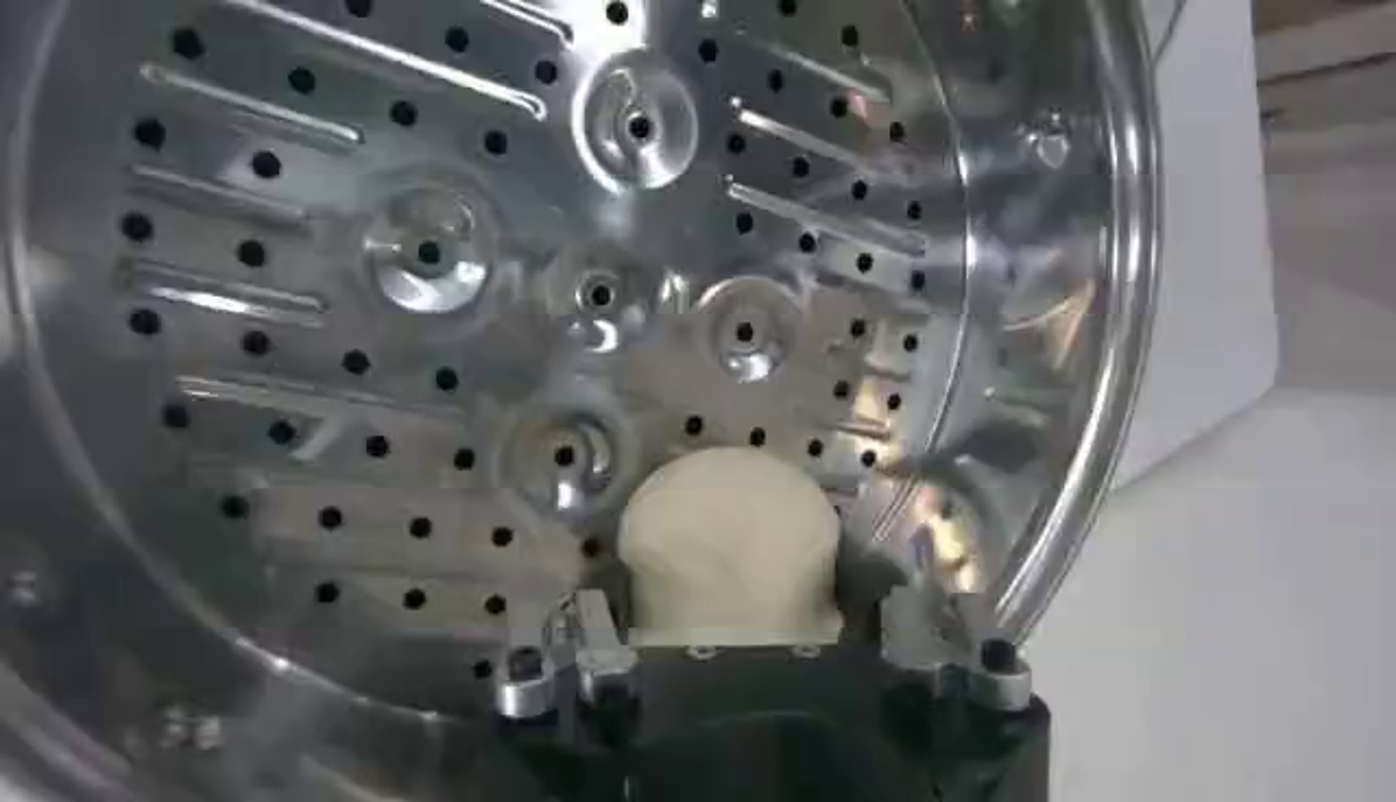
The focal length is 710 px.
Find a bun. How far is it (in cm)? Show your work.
Pixel: (727, 541)
Edge pixels: (618, 547), (836, 547)
Apparent size = 836 - 618 = 218 px
True size ≈ 6.2 cm
Depth = focal length * true size / apparent size = 710 * 6.2 / 218 = 20.2 cm
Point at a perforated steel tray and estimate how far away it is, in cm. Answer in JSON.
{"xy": [415, 284], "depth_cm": 19.9}
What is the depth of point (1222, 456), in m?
0.537
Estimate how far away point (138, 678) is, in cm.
16.4
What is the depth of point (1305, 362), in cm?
59.8
